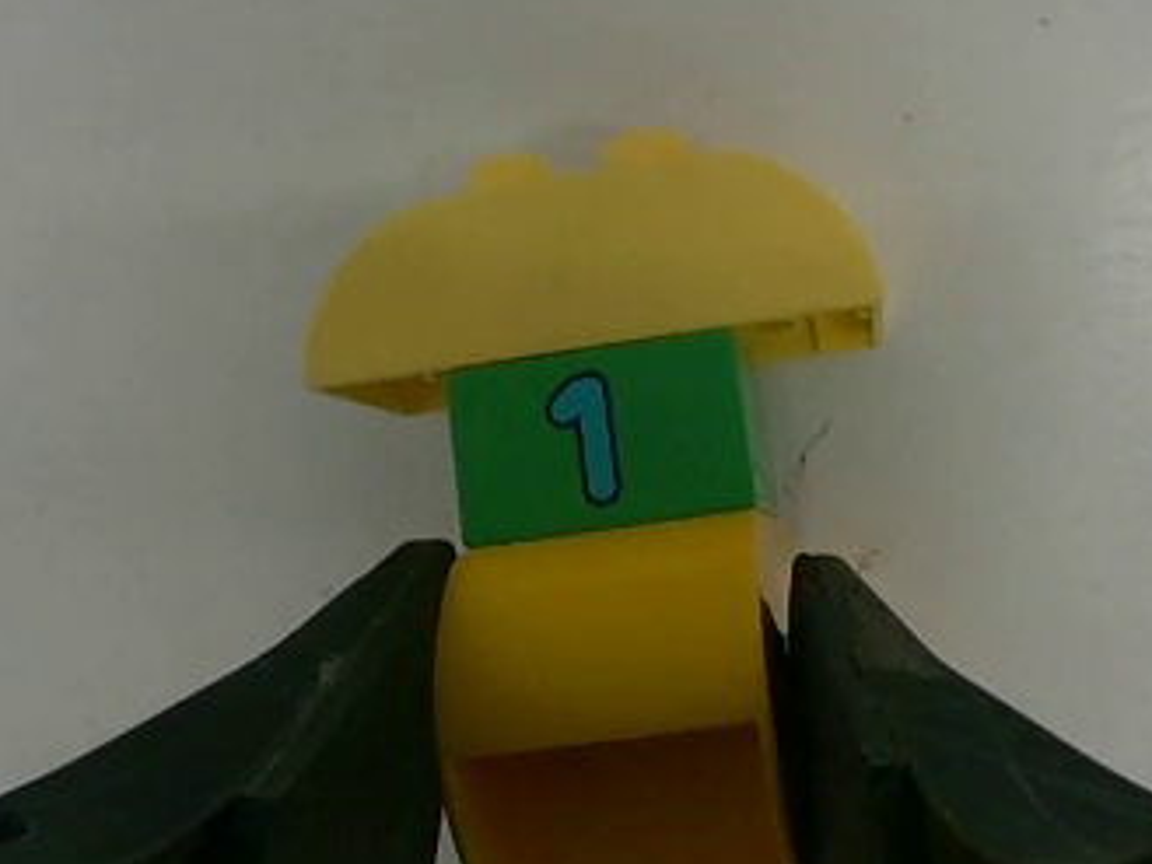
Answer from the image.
1. Edge to edge, how wide is the green brick seen at column 600, row 438?
[A] 6 cm
[B] 4 cm
[C] 2 cm
[D] 3 cm
C
2. how long the green brick seen at column 600, row 438 in real life
[A] 3 cm
[B] 2 cm
A
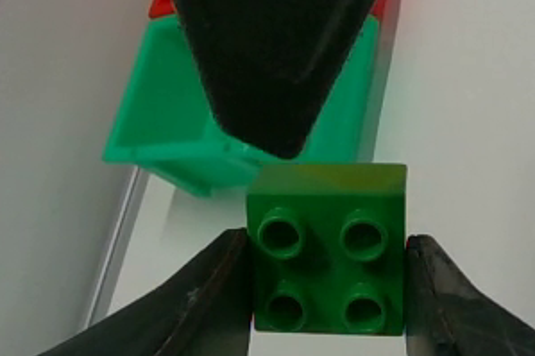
3. Edge to edge, how wide is the smaller green brick seen at column 326, row 222?
3 cm
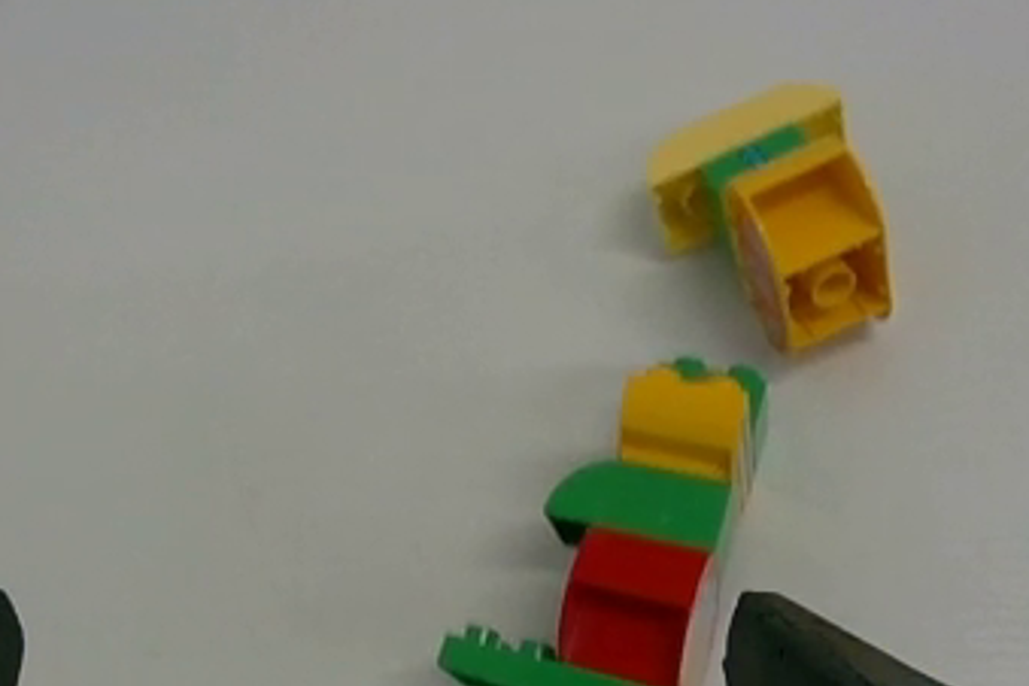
4. Edge to edge, how wide is the yellow block seen at column 684, row 423?
[A] 7 cm
[B] 13 cm
[C] 3 cm
C
